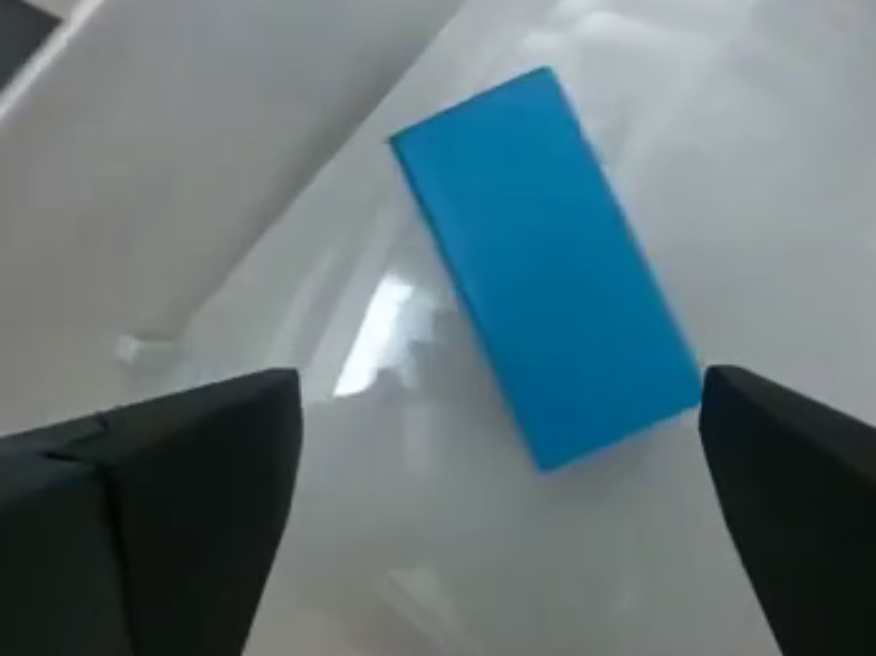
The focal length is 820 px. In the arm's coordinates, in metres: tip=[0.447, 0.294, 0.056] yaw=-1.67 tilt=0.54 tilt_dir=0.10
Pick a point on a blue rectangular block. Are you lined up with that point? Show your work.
Blue rectangular block: at (588, 355)
Spot straight below the gripper: (505, 408)
Gap right in the image ≈ 0.013 m
Gap up in the image ≈ 0.008 m
Image right, in the arm's axes = (cos(yaw), sin(yaw)) = (cos(-1.67), sin(-1.67)) = (-0.099, -0.995)
Image up, in the arm's axes = (-sin(yaw), cos(yaw)) = (0.995, -0.099)
Move = gap right × image right + gap up × image up = 0.013 × (-0.099, -0.995) + 0.008 × (0.995, -0.099) = (0.007, -0.014) m
New position = tip + move = (0.447, 0.294) + (0.007, -0.014) = (0.454, 0.280) m
Length of the move = √(0.007² + (-0.014)²) = 0.016 m
Lined up (within 0.02 m)? 0.016 < 0.02, so yes
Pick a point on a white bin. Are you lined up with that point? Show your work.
White bin: at (262, 13)
Spot straight below the gripper: (505, 408)
Gap right in the image ≈ -0.033 m
Gap up in the image ≈ 0.054 m
Image right, in the arm's axes = (cos(yaw), sin(yaw)) = (cos(-1.67), sin(-1.67)) = (-0.099, -0.995)
Image up, in the arm's axes = (-sin(yaw), cos(yaw)) = (0.995, -0.099)
Move = gap right × image right + gap up × image up = -0.033 × (-0.099, -0.995) + 0.054 × (0.995, -0.099) = (0.057, 0.027) m
New position = tip + move = (0.447, 0.294) + (0.057, 0.027) = (0.504, 0.321) m
Length of the move = √(0.057² + 0.027²) = 0.063 m
Lined up (within 0.02 m)? 0.063 ≥ 0.02, so no
